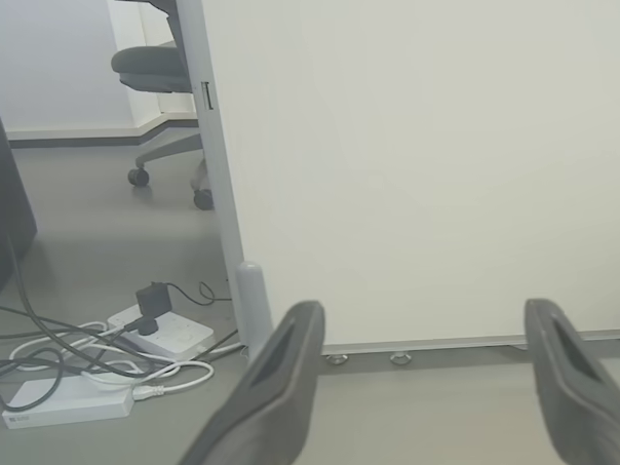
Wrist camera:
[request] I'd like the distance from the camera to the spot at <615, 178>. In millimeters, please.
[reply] The depth of the spot at <615, 178> is 693 mm.
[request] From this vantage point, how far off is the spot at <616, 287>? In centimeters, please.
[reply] The distance from the camera to the spot at <616, 287> is 76.6 cm.
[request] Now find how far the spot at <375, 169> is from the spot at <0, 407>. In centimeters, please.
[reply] distance from the spot at <0, 407> to the spot at <375, 169> is roughly 73.8 cm
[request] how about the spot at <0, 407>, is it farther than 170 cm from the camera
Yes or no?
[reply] No.
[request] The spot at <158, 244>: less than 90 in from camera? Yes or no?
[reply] Yes.
